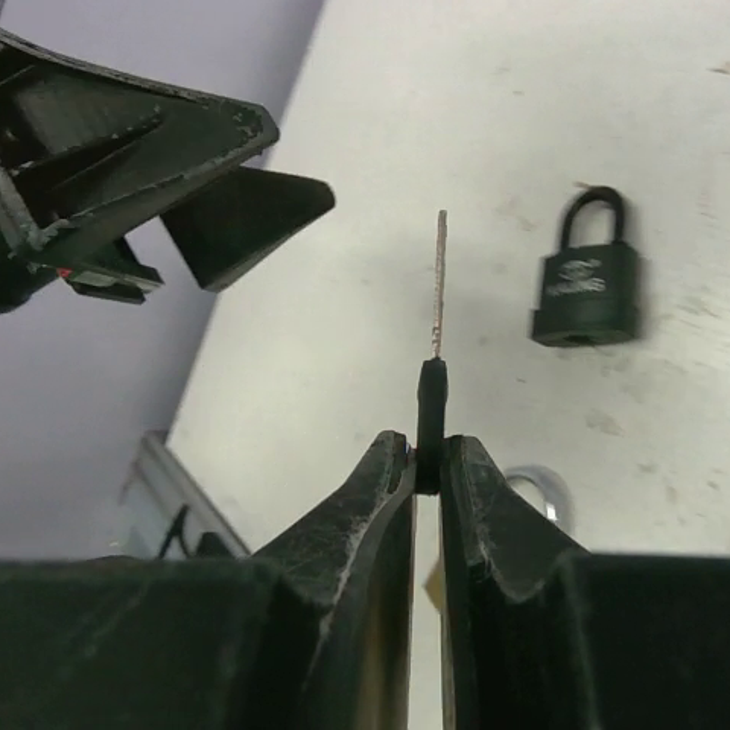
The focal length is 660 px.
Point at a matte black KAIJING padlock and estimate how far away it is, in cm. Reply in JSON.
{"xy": [586, 315], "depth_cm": 33.4}
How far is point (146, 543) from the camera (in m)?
0.67
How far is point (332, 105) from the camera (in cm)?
60.3
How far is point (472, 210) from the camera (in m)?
0.45
